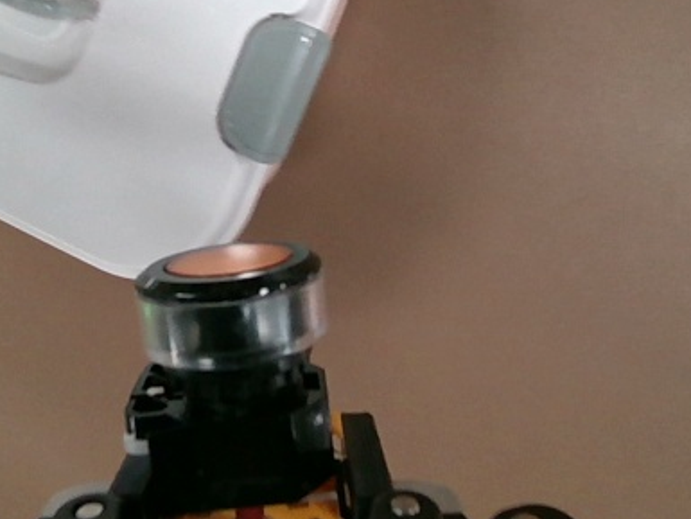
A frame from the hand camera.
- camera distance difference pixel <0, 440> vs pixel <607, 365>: 11 cm
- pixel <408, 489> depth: 13 cm
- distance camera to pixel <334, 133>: 46 cm
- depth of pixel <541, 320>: 46 cm
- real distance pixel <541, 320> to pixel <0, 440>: 43 cm
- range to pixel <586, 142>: 43 cm
